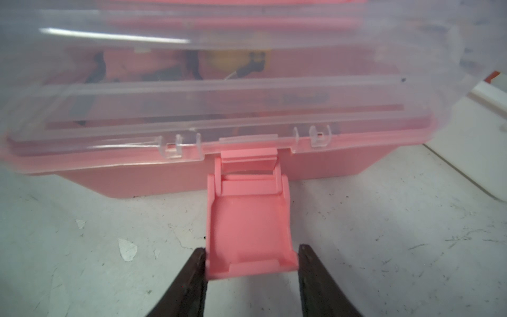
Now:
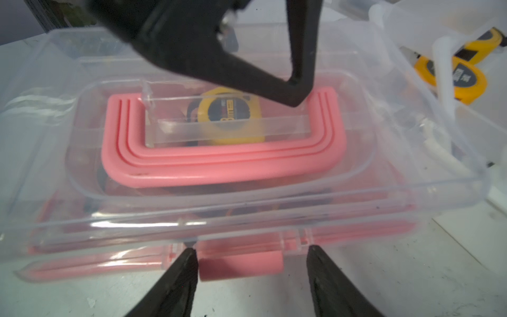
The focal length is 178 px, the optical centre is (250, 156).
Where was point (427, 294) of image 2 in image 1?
[436, 220]
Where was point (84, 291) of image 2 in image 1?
[73, 213]
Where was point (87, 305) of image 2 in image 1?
[76, 226]
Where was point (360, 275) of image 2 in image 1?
[367, 203]
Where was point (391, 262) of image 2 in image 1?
[398, 192]
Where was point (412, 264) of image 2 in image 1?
[420, 194]
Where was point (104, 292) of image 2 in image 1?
[95, 214]
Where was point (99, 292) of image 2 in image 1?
[90, 214]
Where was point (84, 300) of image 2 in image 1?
[72, 221]
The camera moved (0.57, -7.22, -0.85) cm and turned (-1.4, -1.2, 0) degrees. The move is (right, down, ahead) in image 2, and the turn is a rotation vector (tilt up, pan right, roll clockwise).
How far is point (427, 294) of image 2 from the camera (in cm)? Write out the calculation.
Same point in image 1: (436, 220)
Lens distortion: small, but non-square pixels can throw off triangulation
Depth ≈ 17.0 cm
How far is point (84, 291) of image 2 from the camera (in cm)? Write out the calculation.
Same point in image 1: (73, 213)
Lens distortion: small, but non-square pixels can throw off triangulation
Depth ≈ 15.8 cm
